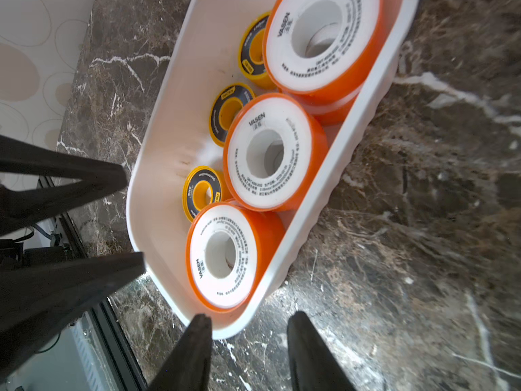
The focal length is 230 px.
**Question:** Would someone who claims the white storage box @ (178, 147) lies right of the image centre be mistaken?
**Answer:** Yes.

**Question:** If this photo were rotated 180 degrees, which side would the white storage box @ (178, 147) be on, left or right?
**Answer:** Right.

